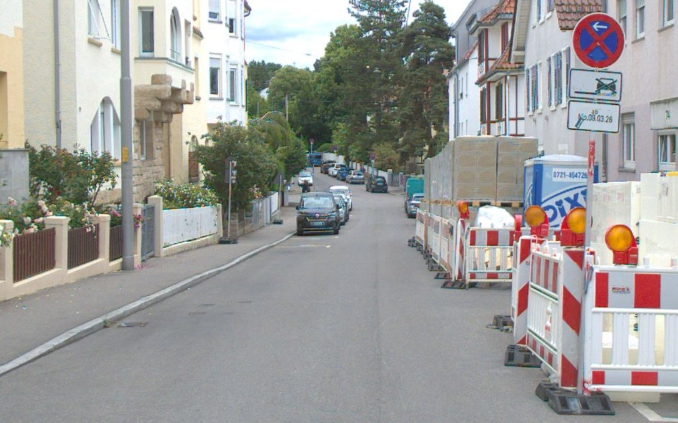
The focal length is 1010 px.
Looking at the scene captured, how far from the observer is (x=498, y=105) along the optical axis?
4933 cm

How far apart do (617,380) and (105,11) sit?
2321cm

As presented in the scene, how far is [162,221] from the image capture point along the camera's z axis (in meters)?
25.6

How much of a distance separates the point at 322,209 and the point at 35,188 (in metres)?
21.4

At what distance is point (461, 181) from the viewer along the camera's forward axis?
20328mm

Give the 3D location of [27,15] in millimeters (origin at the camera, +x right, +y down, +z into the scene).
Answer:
(-7699, -4618, 25274)

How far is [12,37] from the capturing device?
21.0 metres

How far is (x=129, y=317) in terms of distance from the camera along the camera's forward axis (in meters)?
14.3

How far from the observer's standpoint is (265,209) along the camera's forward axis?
4922 centimetres

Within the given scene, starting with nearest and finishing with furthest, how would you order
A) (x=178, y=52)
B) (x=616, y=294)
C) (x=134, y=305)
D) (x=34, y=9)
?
(x=616, y=294)
(x=134, y=305)
(x=34, y=9)
(x=178, y=52)

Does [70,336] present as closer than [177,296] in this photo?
Yes

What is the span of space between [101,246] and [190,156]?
20.7 meters

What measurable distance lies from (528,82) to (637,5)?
1567cm

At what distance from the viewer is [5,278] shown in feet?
49.6

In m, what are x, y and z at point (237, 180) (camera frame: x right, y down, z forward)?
(-3.98, -1.17, 40.03)

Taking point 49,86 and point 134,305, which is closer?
point 134,305

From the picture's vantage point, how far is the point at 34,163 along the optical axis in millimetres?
22412

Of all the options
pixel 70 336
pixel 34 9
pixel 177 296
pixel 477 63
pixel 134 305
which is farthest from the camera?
pixel 477 63

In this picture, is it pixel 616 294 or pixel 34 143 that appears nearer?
pixel 616 294

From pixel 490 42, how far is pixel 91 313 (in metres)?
39.0

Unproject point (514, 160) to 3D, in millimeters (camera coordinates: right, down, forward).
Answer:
(3559, -980, 20283)

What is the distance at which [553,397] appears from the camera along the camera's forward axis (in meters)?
7.86

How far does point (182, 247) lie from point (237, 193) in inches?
505
